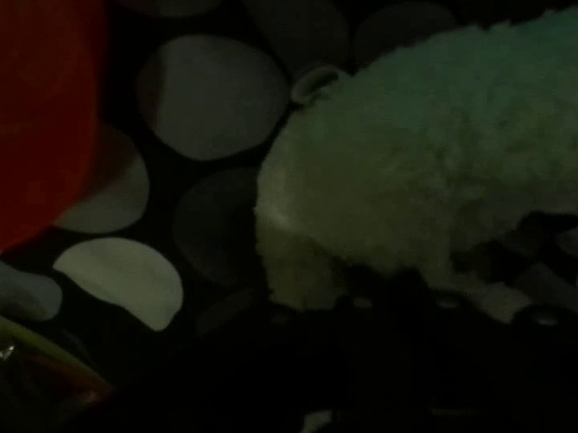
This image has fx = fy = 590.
Now find how far the plush teddy bear seen at (x=480, y=132) is from the spot at (x=3, y=305). (Unit: inches) Digits only.
6.9
Which is closer to the camera if you compare the spot at (x=51, y=78) and the plush teddy bear seen at (x=480, y=132)?
plush teddy bear seen at (x=480, y=132)
Not the pixel distance, the real one: how far is the spot at (x=70, y=293) from the spot at (x=412, y=37) in inches? Digits only.
5.8
Depth order question: does the spot at (x=455, y=160) come after the spot at (x=412, y=37) going away from the camera? Write 1 for yes and 0 for no.
0
What's the 3D distance the spot at (x=455, y=160) to the spot at (x=540, y=94) in inches? Digits only.
1.0
Relative to the camera, is the spot at (x=540, y=94) farther off than the spot at (x=3, y=305)? Write 1 for yes and 0 for no.
0
